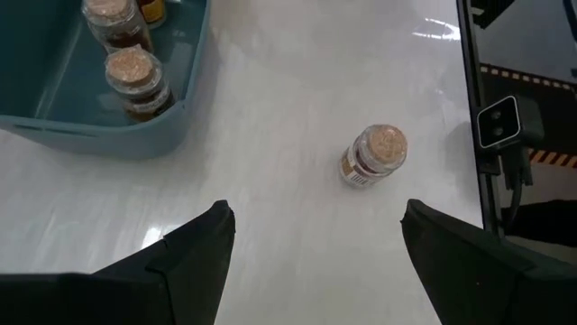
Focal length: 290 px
Q1. In standard pixel coordinates, does the tan-lidded spice jar at column 375, row 154 have a smaller x-coordinate than the small cork-topped jar at column 135, row 77?
A1. No

Q2. Which side of the small cork-topped jar at column 135, row 77 needs a block so the tan-lidded spice jar at column 375, row 154 can't slide sideways into it, left or right, from the camera's view?
A2. Right

